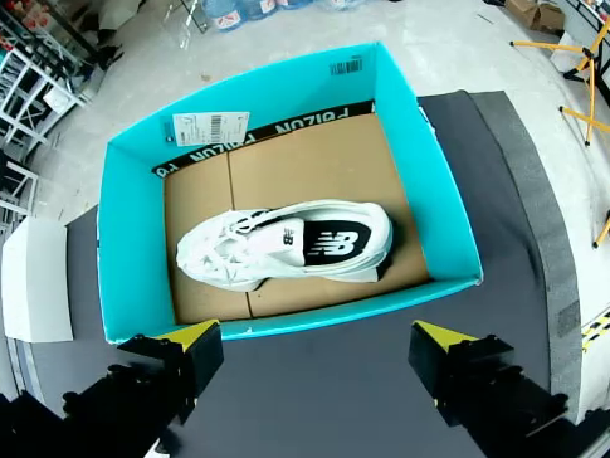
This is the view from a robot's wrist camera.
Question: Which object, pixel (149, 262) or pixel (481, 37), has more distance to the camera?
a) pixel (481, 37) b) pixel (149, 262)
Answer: a) pixel (481, 37)

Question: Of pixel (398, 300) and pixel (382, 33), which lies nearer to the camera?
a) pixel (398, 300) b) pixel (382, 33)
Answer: a) pixel (398, 300)

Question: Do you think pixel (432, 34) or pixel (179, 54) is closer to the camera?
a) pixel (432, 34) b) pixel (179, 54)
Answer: a) pixel (432, 34)

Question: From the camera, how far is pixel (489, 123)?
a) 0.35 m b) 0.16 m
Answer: a) 0.35 m

